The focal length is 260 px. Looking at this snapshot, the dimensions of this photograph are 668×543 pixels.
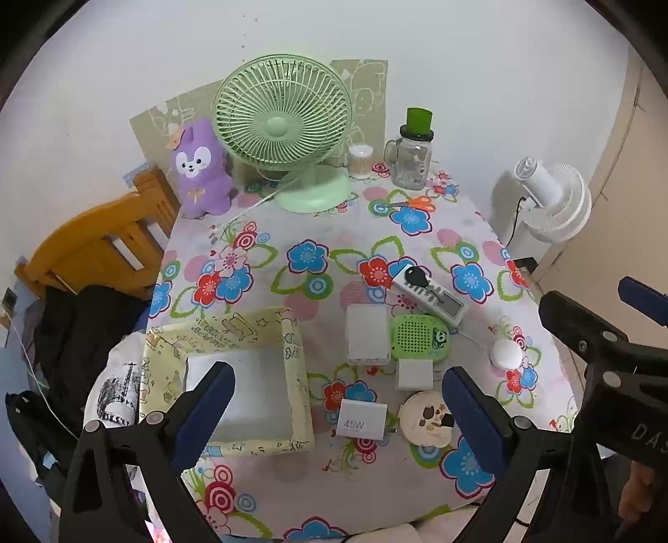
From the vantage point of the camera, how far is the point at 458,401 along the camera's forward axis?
0.302 feet

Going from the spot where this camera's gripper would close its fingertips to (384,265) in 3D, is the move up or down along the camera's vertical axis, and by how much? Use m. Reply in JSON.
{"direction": "up", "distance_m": 0.079}

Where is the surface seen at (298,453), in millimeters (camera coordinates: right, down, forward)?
(-48, 203, 274)

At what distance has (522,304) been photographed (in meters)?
0.366

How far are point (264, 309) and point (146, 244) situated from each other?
2.020 ft

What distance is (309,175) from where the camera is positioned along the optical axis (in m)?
0.500

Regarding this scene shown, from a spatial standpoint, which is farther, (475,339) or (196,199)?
(196,199)

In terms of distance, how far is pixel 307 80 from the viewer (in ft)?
0.837

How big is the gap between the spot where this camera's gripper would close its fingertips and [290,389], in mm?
125

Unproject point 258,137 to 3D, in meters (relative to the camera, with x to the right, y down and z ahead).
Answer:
(-0.118, -0.232, 0.323)

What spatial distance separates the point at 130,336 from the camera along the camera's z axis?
1.807ft

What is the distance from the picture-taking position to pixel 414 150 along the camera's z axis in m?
0.457

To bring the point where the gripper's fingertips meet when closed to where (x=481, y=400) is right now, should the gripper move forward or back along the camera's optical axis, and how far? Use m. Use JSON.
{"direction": "back", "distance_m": 0.052}

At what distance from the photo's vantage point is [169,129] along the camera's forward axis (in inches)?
15.94

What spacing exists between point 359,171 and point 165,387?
571 mm

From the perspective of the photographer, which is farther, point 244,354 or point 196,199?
point 196,199

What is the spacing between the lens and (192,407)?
0.244 ft

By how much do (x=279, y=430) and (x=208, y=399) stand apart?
0.241 meters

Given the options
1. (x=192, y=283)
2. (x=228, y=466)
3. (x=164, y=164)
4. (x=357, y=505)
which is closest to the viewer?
(x=357, y=505)

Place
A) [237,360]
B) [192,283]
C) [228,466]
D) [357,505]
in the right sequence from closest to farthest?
[357,505], [228,466], [237,360], [192,283]

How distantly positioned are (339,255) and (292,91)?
0.278m

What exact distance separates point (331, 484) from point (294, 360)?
17.1 centimetres

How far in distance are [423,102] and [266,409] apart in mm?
712

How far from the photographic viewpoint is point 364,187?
54.7 centimetres

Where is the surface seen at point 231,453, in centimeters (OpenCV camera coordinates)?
(-10.1, 15.6, 19.6)

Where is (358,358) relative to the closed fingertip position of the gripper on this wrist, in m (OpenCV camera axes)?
(0.027, 0.048, 0.181)
